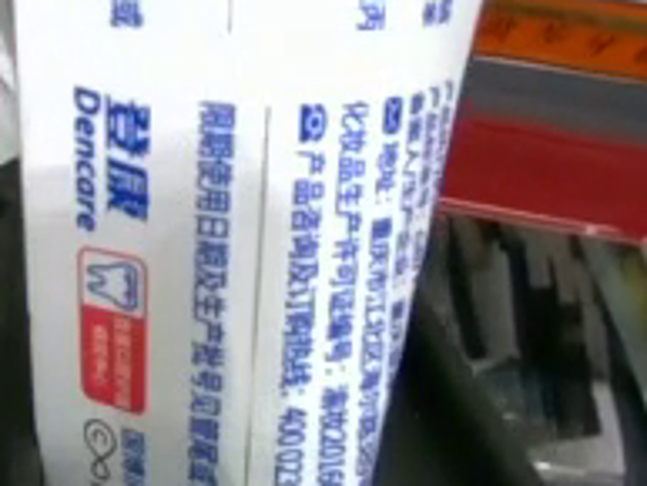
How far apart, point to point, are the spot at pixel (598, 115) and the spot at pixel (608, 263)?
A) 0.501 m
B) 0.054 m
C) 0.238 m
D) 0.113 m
A
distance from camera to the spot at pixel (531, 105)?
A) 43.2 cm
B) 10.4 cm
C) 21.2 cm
A
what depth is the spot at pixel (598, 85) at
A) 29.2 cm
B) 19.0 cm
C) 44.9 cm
C
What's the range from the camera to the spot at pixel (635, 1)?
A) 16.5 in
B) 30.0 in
A
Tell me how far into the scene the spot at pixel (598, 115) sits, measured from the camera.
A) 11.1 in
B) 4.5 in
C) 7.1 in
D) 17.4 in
D
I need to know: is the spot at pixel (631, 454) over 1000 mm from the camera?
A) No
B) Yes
A
